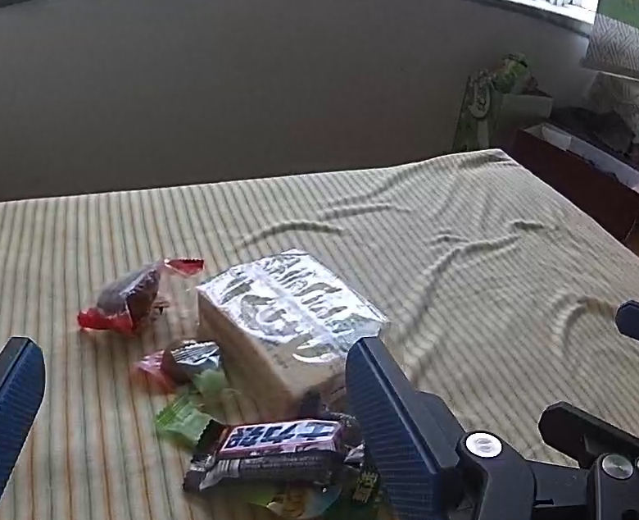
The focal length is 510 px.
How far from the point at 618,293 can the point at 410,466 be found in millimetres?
426

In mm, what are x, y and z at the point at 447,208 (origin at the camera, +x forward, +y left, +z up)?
(499, -131, 49)

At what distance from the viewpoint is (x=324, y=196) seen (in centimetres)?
47.9

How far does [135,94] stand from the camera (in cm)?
75.5

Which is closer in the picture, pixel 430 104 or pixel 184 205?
pixel 184 205

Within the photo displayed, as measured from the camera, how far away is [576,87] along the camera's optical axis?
1209 mm

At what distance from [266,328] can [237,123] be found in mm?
660

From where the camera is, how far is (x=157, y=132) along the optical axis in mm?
808

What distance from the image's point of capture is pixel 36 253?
1.104ft

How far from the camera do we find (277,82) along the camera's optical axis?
85.1 cm

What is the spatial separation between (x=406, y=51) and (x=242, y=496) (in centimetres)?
90.8

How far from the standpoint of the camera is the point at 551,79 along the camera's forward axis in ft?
3.777

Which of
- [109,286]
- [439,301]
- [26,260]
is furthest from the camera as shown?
[439,301]

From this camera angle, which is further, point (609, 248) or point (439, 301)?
point (609, 248)

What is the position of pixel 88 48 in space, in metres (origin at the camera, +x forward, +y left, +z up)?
(0.680, 0.351, 0.332)

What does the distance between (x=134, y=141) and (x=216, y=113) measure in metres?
0.151

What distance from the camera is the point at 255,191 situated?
465mm

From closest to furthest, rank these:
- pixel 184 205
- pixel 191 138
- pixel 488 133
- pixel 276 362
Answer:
pixel 276 362 < pixel 184 205 < pixel 191 138 < pixel 488 133

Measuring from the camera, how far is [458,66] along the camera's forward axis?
39.91 inches

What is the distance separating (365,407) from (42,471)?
0.184 m

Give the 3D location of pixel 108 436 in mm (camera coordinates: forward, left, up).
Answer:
(232, 103, -94)

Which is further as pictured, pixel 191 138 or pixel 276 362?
pixel 191 138

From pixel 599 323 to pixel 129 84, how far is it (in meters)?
0.736
